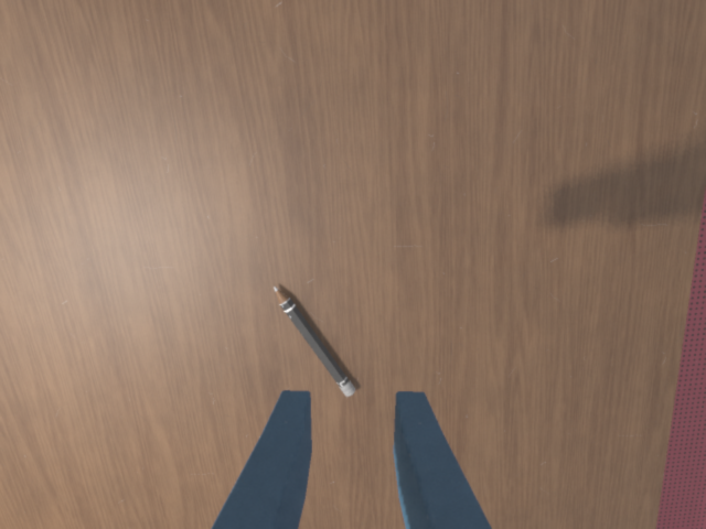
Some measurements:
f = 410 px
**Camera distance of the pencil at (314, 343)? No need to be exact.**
Approx. 32 cm.

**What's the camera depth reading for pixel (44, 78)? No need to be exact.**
Approx. 27 cm.

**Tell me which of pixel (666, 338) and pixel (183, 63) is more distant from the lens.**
Pixel (666, 338).

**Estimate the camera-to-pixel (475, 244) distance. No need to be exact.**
Approx. 31 cm.

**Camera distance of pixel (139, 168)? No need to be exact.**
Approx. 29 cm.

